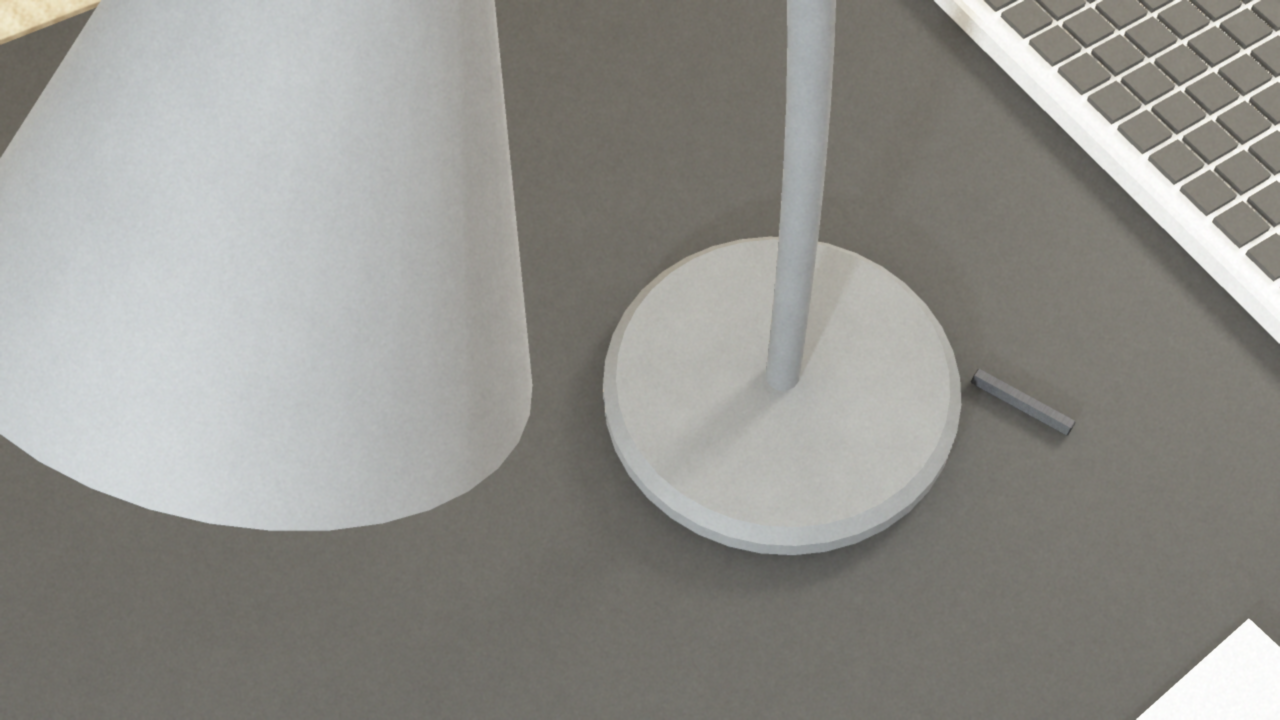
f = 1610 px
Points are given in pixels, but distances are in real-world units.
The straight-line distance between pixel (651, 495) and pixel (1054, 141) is 9.7 inches.
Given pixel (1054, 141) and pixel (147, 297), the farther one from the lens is pixel (1054, 141).
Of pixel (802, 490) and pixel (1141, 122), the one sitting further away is pixel (1141, 122).
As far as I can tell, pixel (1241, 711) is 21.8 inches from the camera.
